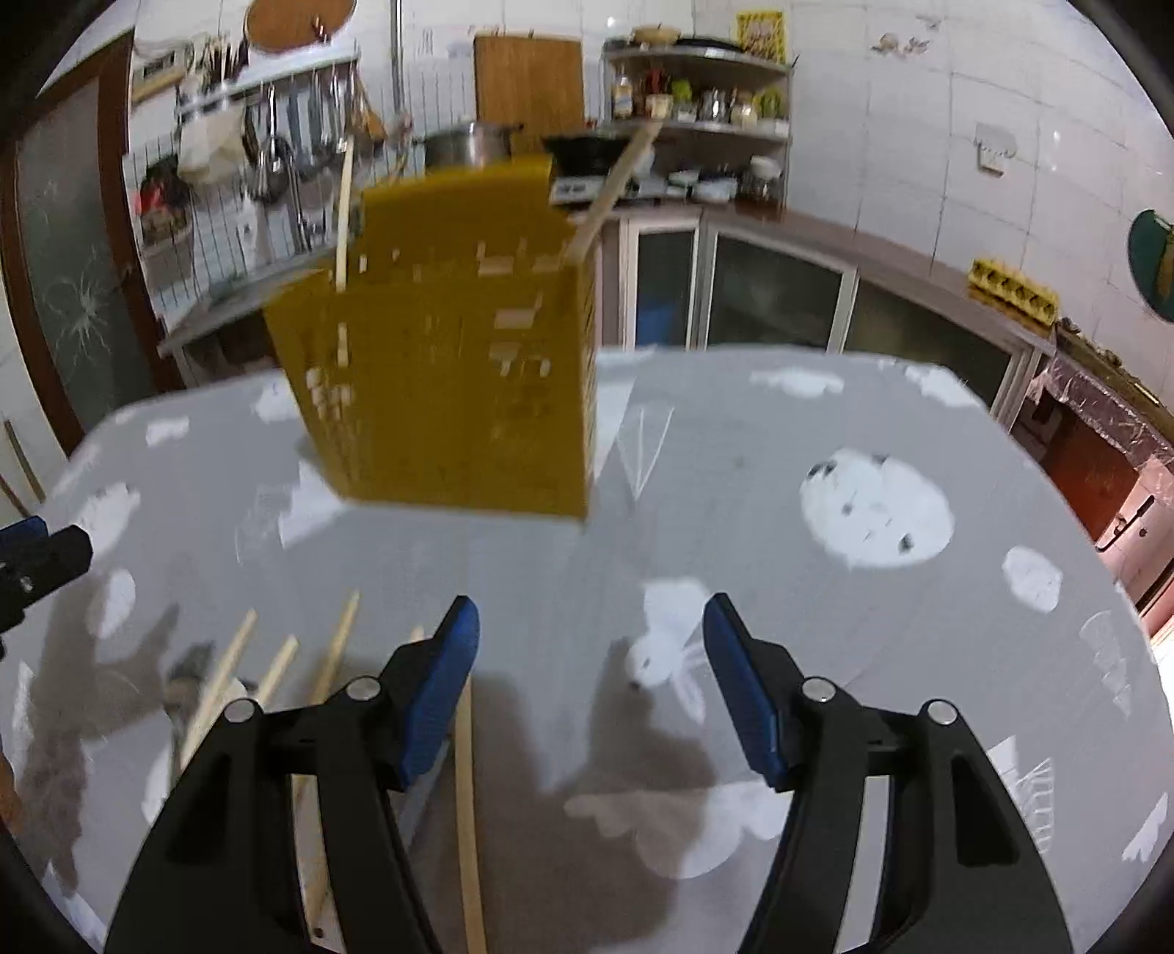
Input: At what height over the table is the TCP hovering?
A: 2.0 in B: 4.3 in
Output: A
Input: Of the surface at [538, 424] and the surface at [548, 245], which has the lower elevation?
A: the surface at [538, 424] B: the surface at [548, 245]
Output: A
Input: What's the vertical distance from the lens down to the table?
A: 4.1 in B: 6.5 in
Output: B
